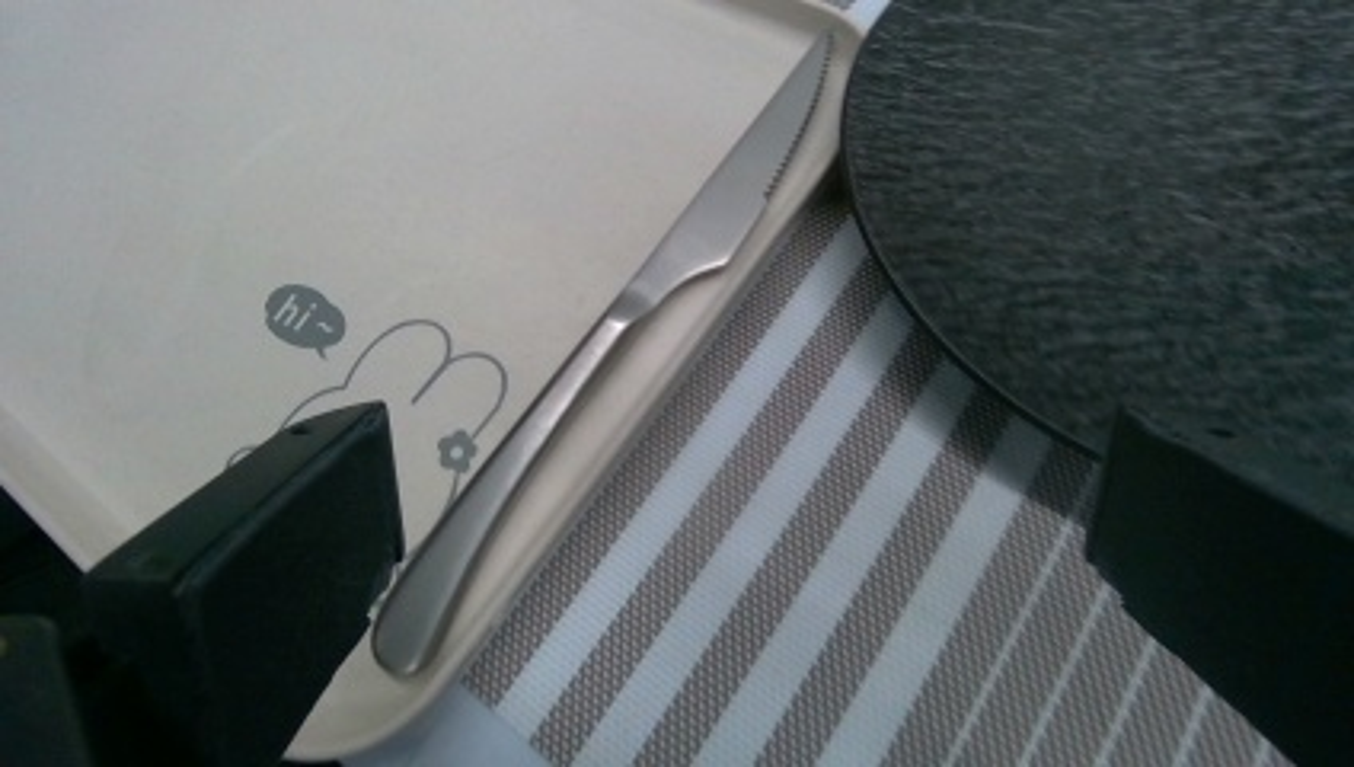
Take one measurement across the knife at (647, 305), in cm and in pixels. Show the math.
Real size ≈ 22.7 cm
Opposite edges: (381, 661), (829, 63)
Apparent size = √((829 − 381)² + (661 − 63)²) = 747 px
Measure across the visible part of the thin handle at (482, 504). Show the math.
Real size ≈ 9.8 cm
Opposite edges: (386, 666), (578, 345)
Apparent size = √((578 − 386)² + (666 − 345)²) = 374 px
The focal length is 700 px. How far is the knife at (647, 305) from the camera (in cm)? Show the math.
Depth = focal length × real size / apparent size = 700 × 22.7 / 747 = 21.3 cm
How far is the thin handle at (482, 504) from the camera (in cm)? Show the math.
Depth = focal length × real size / apparent size = 700 × 9.8 / 374 = 18.3 cm
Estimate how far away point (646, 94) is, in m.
0.24
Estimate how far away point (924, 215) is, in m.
0.19
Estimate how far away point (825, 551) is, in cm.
17.7
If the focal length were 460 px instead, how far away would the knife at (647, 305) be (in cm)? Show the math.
Depth = focal length × real size / apparent size = 460 × 22.7 / 747 = 14.0 cm
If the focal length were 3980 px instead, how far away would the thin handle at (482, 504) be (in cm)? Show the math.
Depth = focal length × real size / apparent size = 3980 × 9.8 / 374 = 104.3 cm
